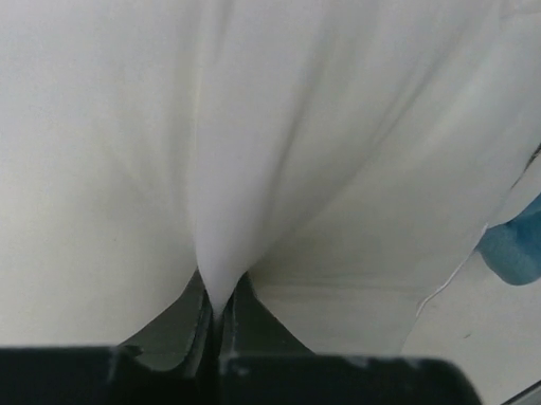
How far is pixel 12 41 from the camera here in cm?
20.0

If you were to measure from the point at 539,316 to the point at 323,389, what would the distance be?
347mm

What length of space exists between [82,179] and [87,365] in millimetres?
194

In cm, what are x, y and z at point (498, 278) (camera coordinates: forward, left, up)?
(30.7, -16.4, -5.5)

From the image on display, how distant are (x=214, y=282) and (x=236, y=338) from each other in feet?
0.13

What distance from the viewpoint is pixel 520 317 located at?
1.011ft

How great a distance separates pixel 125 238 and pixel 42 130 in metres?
0.07

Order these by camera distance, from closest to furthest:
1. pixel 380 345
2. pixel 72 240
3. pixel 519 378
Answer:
pixel 72 240 → pixel 380 345 → pixel 519 378

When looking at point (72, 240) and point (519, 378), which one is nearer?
point (72, 240)

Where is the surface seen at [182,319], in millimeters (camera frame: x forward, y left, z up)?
(90, 20, -26)

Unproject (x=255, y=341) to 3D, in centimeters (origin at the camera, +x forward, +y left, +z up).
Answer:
(8.0, 0.3, -2.7)

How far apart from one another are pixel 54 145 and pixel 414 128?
18.5 cm

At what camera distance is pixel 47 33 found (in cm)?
20.3

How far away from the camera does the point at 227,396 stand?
3.1 centimetres

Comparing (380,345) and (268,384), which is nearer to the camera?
(268,384)

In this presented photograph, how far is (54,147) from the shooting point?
0.20 meters

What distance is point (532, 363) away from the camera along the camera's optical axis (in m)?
0.31

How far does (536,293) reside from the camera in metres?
0.31

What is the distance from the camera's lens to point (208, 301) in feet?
0.34

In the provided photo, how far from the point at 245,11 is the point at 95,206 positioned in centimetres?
12.2

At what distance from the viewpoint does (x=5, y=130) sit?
0.660 feet

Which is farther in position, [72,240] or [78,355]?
[72,240]

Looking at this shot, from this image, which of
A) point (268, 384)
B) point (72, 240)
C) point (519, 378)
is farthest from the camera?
point (519, 378)
